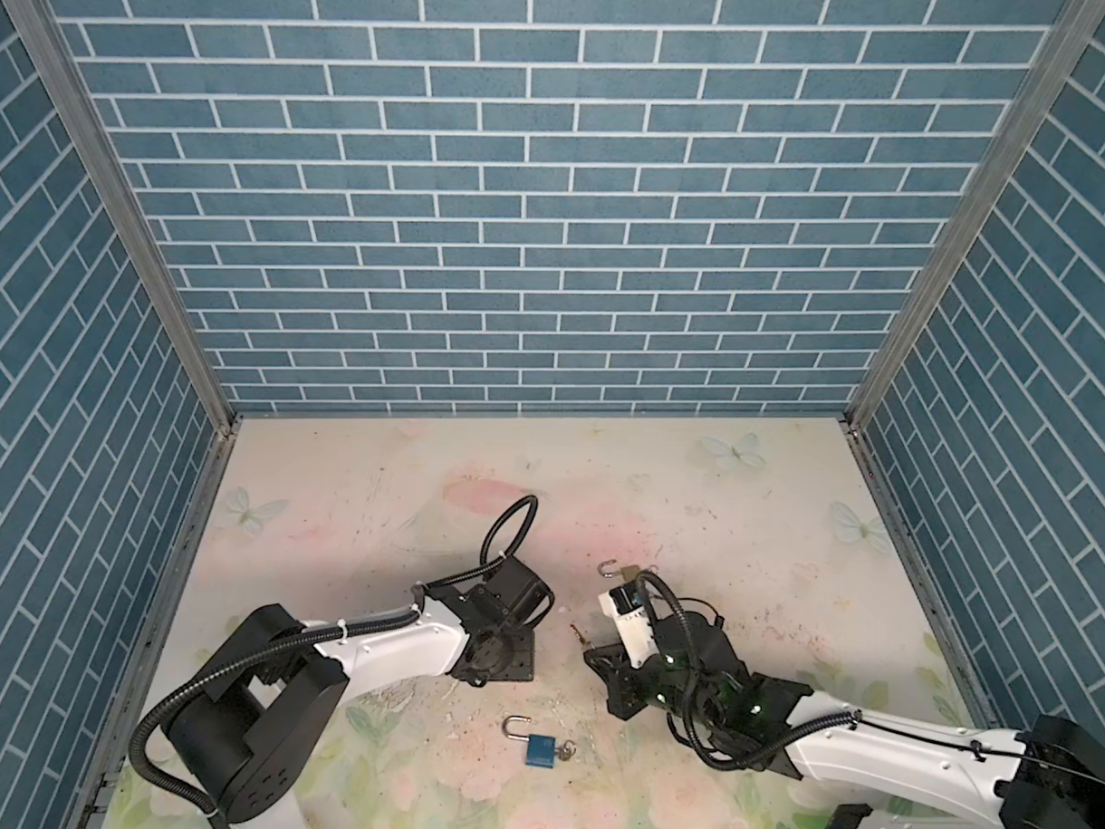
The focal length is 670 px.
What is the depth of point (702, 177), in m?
0.924
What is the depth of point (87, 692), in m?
0.878
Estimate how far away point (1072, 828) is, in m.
0.429
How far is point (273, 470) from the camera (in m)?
1.153
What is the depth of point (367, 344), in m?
1.146
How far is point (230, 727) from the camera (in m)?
0.469
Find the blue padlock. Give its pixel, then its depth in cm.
(541, 750), 84.8 cm
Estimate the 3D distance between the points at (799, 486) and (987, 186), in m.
0.502
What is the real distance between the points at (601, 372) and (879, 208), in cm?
48.4
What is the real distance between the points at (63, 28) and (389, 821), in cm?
101.8
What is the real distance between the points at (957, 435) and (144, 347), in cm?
124.7
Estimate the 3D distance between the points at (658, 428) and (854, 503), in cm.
35.4
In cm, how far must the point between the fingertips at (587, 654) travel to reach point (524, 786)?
17.9
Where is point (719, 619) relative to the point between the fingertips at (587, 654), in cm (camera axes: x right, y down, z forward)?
13.1, -7.1, -12.1
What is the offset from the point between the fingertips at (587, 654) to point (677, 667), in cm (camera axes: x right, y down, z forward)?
7.0, -3.7, -18.6
